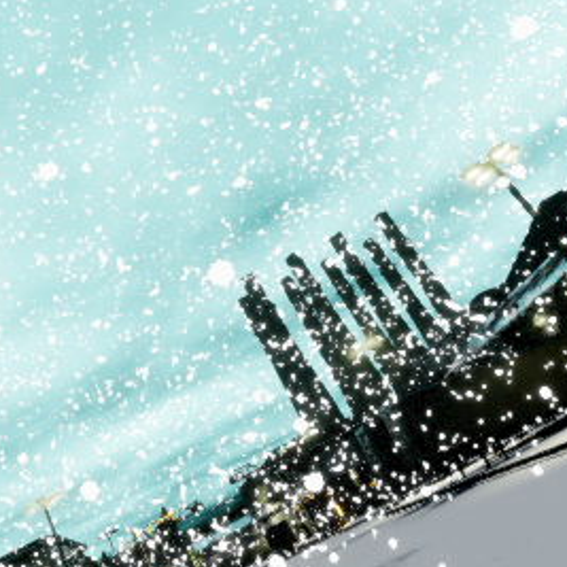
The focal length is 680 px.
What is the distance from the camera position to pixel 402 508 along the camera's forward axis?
44327mm

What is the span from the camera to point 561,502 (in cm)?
1418

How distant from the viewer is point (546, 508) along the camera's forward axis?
14.4 meters

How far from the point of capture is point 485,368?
3419cm

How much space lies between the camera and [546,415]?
128 ft

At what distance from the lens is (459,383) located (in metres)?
33.8

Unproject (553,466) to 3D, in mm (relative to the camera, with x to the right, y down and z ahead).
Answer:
(7473, 5118, 22516)

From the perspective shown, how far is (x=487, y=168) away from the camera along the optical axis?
29222 millimetres

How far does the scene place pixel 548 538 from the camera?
1120 centimetres

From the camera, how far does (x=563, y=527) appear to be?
11446mm

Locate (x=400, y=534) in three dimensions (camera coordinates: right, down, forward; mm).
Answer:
(3800, 8878, 27129)

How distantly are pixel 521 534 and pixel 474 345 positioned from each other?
3524 cm

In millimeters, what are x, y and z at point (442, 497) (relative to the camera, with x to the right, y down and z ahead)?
(7046, 9986, 36087)
